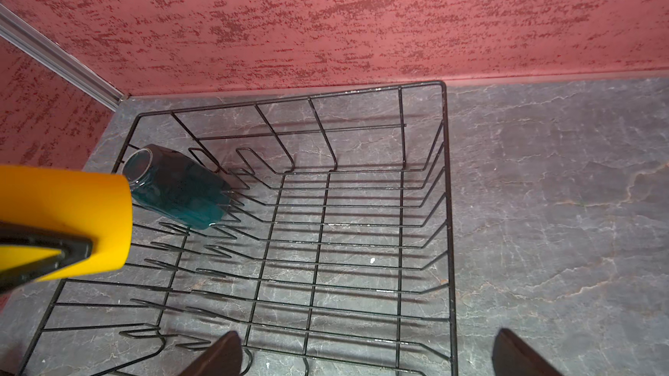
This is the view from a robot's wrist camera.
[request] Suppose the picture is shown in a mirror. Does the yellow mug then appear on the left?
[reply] no
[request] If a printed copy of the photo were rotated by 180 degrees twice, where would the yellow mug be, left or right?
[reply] left
